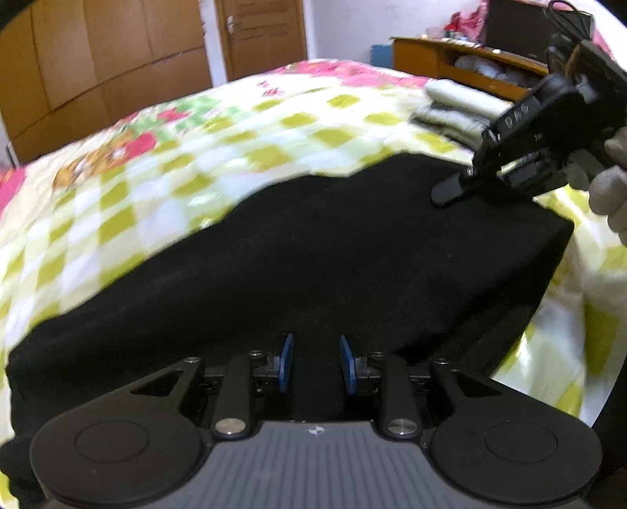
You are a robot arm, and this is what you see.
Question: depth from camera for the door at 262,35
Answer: The camera is 217.0 centimeters from the door at 262,35.

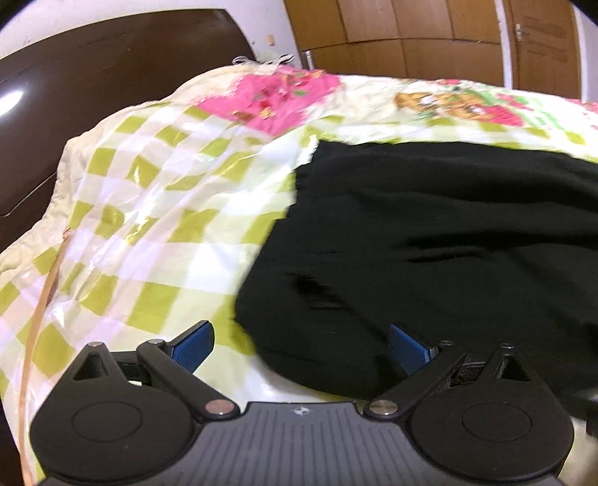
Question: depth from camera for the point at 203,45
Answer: The camera is 87.0 centimeters from the point at 203,45.

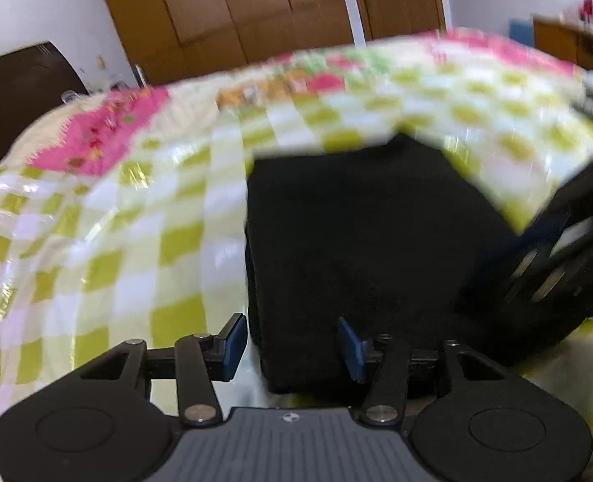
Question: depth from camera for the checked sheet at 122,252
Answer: The camera is 34.0 centimeters from the checked sheet at 122,252.

